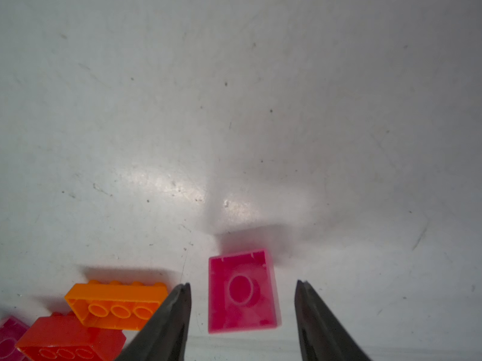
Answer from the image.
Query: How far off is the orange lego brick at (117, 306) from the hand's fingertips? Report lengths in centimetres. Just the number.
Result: 9.2
